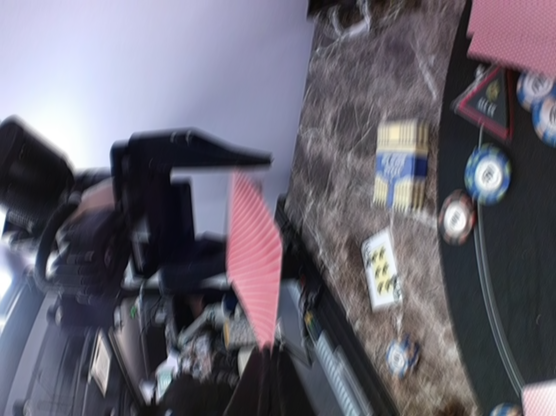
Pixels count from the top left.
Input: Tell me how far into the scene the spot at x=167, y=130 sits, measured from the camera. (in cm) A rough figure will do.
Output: Approximately 60 cm
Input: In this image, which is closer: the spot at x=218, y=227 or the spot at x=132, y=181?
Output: The spot at x=132, y=181
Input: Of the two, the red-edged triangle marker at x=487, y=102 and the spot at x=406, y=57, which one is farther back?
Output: The spot at x=406, y=57
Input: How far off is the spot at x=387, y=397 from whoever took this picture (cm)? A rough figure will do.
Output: Approximately 30 cm
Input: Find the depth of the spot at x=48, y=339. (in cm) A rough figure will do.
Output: Approximately 350 cm
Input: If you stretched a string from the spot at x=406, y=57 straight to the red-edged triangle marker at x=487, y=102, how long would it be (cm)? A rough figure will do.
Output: Approximately 13 cm
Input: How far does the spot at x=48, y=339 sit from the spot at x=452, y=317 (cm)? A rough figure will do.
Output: Approximately 530 cm
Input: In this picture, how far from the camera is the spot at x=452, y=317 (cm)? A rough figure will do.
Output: Approximately 22 cm
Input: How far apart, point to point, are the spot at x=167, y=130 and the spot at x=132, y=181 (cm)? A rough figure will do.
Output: Approximately 47 cm
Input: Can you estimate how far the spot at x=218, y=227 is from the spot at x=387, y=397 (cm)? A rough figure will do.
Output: Approximately 56 cm
